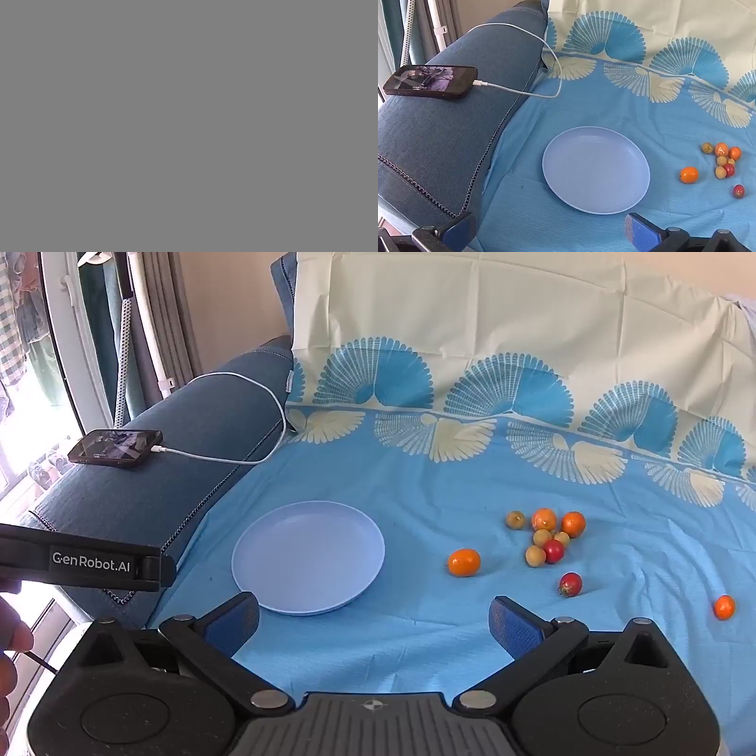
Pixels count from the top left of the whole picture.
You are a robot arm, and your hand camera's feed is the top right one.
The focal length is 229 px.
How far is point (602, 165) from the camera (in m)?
0.41
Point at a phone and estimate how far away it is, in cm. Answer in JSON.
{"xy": [431, 81], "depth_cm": 30.1}
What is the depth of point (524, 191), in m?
0.37
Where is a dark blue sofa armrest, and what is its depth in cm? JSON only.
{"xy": [436, 138], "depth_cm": 27.1}
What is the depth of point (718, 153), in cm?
42.3
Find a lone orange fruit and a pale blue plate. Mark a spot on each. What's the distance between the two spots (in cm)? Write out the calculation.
Lone orange fruit: pixel (689, 175), depth ≈ 38.2 cm
Pale blue plate: pixel (596, 170), depth ≈ 40.3 cm
Gap in the image plane ≈ 18.5 cm
Depth gap = 40.3 − 38.2 = 2.1 cm
Distance = √(gap in the image plane² + depth gap²) = √(18.5² + 2.1²) = 18.6 cm
